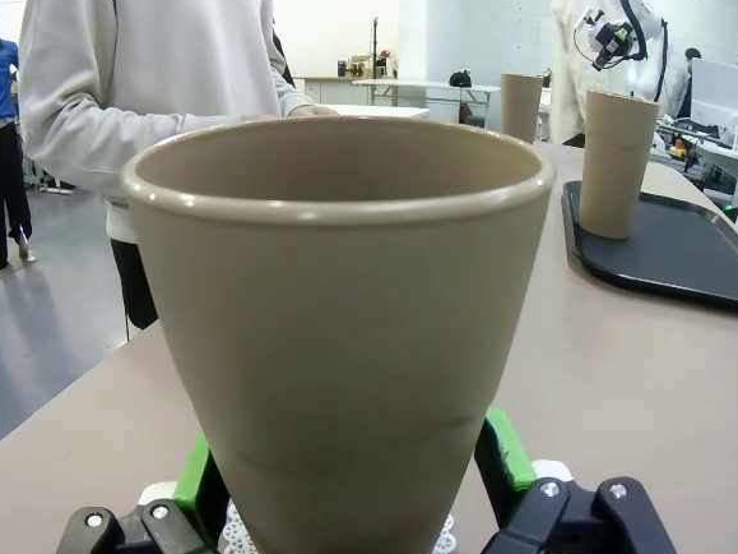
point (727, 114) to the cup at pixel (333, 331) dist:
2.794 m
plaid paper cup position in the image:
not found
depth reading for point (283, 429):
0.069 m
